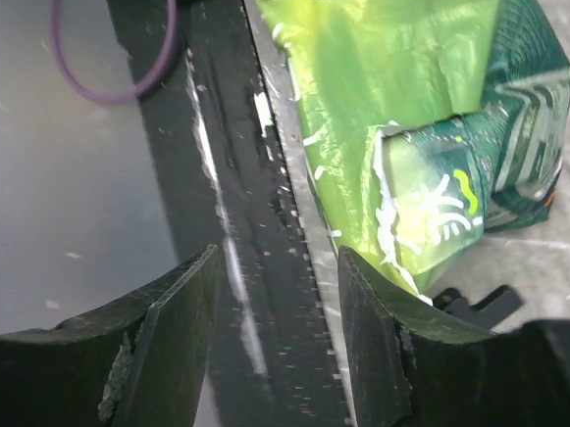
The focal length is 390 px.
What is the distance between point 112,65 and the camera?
36.5 centimetres

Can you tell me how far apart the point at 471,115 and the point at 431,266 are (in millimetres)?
79

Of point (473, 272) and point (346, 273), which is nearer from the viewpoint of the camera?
point (346, 273)

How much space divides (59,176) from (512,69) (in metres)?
0.387

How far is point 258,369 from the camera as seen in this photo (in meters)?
0.335

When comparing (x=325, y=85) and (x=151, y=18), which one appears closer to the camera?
(x=325, y=85)

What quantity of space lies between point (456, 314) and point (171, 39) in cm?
33.4

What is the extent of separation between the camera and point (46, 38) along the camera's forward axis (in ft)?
1.247

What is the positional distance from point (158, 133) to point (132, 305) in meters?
0.294

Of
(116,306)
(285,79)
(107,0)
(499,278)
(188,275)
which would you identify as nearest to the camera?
(116,306)

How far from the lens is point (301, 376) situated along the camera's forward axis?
0.329 meters

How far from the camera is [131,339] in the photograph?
0.071 m

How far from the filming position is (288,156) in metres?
0.335

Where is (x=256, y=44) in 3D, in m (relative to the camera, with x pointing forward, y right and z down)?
(0.341, -0.025, -0.151)

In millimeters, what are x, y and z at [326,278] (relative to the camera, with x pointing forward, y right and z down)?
(327, 35, 55)

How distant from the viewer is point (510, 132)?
190mm

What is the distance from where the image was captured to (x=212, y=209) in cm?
34.4

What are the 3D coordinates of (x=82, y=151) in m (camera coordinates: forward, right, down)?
(0.372, -0.195, -0.060)

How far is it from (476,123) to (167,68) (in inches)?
10.92

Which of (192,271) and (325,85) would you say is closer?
(192,271)

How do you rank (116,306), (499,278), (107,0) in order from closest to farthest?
(116,306) → (499,278) → (107,0)

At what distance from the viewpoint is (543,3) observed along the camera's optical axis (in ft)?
0.967

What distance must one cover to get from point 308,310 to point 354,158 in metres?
0.181
